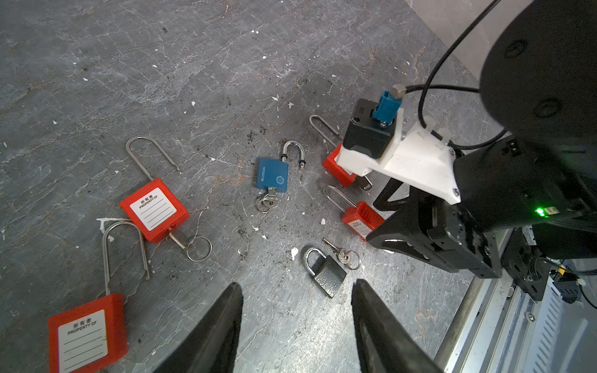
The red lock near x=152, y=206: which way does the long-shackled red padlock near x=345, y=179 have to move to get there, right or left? Left
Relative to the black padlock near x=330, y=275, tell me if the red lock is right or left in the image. Left
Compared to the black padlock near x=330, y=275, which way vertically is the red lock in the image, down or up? Up
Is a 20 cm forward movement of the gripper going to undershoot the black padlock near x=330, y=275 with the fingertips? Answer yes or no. No
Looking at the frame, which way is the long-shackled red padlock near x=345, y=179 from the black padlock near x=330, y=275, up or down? Up
